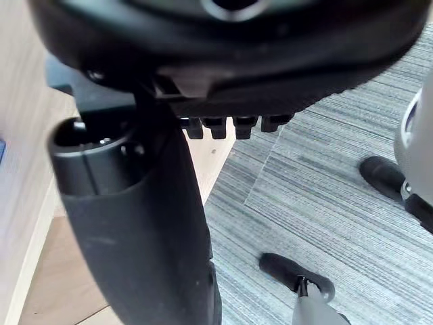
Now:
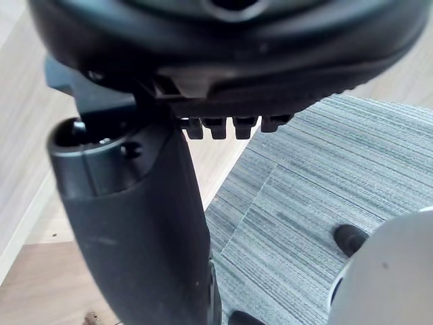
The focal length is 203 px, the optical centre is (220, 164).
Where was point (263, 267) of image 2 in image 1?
[288, 211]
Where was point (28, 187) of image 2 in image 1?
hidden
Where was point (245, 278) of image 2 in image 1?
[271, 223]
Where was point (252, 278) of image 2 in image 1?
[278, 222]
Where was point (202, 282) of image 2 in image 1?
on the gripper
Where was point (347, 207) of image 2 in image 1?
[372, 139]
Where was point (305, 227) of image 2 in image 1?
[328, 166]
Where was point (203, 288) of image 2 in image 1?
on the gripper
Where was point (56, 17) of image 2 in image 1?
on the gripper
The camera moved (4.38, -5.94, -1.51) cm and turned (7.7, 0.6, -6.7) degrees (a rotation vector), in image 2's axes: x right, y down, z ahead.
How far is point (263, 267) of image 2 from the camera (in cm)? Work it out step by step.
Match in image 1: (288, 211)
Lens distortion: small
With the camera's turn undone = (288, 211) rotated by (-7.7, -0.6, 6.7) degrees = (281, 249)
Disparity in x = 281 − 263 = 18 px
Pixels from centre = 281 − 220 = 61 px
Depth = (focal length × move right − pixels from centre × move ahead) / disparity = (203 × 4.38 − 61 × (-1.51)) / 18 = (889.14 − (-92.11)) / 18 = 981.25 / 18 = 54.5 cm
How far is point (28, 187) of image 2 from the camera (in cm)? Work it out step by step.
Match in image 1: hidden, so can't triangulate
Depth by eye ≈ 25.0 cm
